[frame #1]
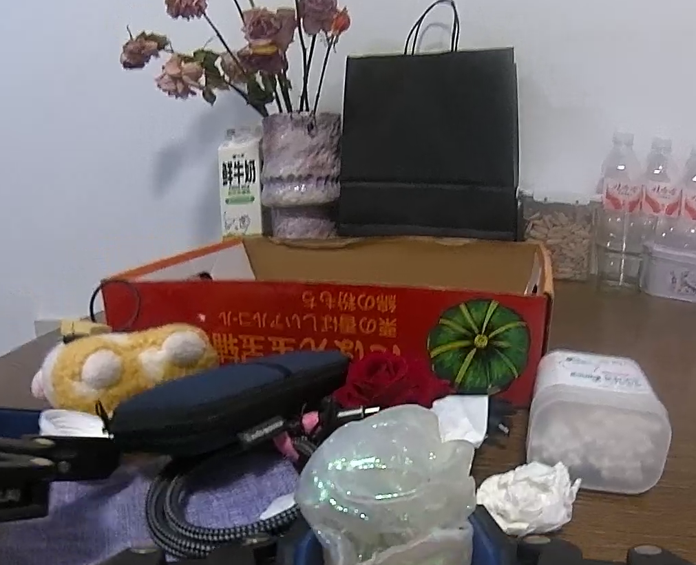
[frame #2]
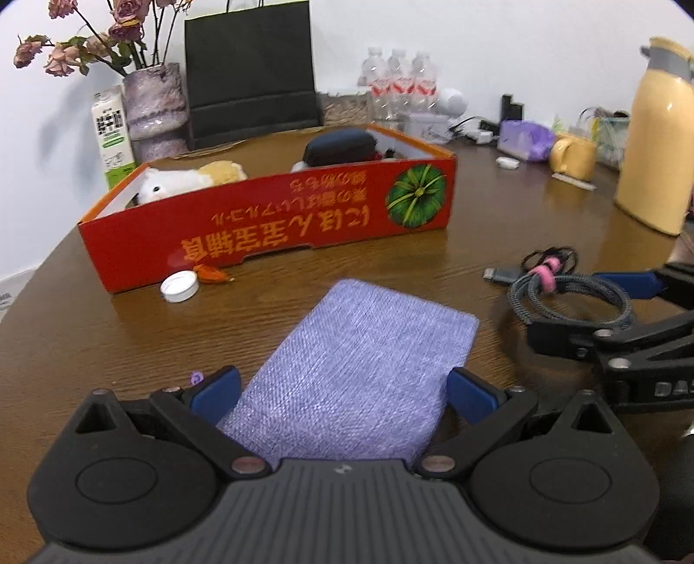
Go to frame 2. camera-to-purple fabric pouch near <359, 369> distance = 0.17 m
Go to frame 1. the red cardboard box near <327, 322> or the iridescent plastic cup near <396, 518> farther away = the red cardboard box
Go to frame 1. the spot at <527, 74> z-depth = 0.73 m
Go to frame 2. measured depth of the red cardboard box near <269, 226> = 0.25 m
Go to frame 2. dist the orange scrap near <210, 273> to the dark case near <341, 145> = 0.16 m
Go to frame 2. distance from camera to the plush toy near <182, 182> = 0.29 m
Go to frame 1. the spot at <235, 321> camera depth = 0.34 m
